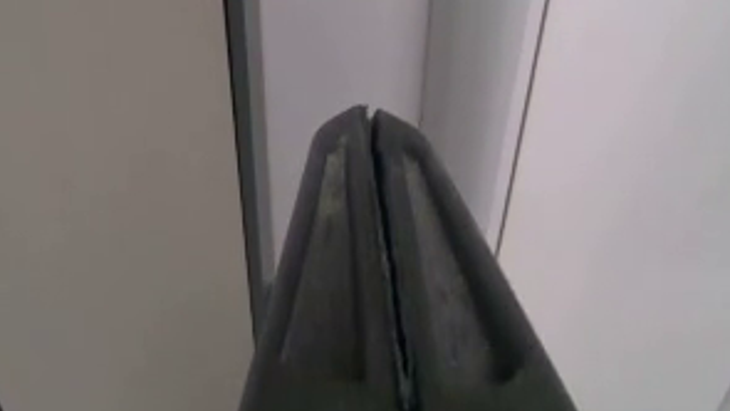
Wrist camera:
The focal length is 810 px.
(1) Which is nearer to the camera, would you say: the point at (283, 164) or the point at (169, 303)?
A: the point at (169, 303) B: the point at (283, 164)
Solution: A
(2) What's the distance to the point at (538, 281) from the camera position?
A: 0.775 metres B: 1.094 metres
Solution: A
(3) I need to know: is the point at (129, 28) over 1.2 metres from the camera?
A: Yes B: No
Solution: B
(4) Could you estimate how far the point at (647, 367) is from the camera?
A: 0.877 metres B: 1.372 metres C: 2.144 metres
Solution: A
